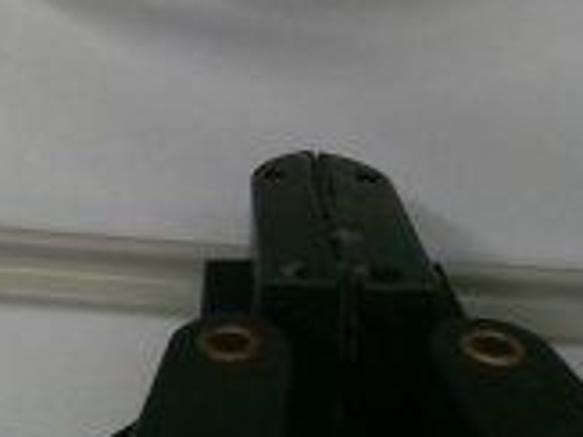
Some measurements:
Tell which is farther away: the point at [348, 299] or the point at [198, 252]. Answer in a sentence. Depth comparison of the point at [348, 299] and the point at [198, 252]: the farther is the point at [198, 252].
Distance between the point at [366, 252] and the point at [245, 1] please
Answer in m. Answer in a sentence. The vector from the point at [366, 252] to the point at [245, 1] has a length of 0.068 m.
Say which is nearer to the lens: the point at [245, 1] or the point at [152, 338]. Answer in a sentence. The point at [245, 1] and the point at [152, 338] differ in depth, and the closer of them is the point at [152, 338].
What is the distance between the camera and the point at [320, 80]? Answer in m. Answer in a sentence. The point at [320, 80] has a depth from the camera of 0.128 m.
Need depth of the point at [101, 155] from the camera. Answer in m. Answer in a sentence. The point at [101, 155] has a depth from the camera of 0.121 m.
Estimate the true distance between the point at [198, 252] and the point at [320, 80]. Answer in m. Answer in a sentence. The actual distance between the point at [198, 252] and the point at [320, 80] is close to 0.043 m.
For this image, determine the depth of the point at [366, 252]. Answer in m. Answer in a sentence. The camera's distance to the point at [366, 252] comes out to 0.081 m.
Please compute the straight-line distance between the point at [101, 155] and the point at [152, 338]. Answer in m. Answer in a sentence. Going straight from the point at [101, 155] to the point at [152, 338] covers 0.037 m.
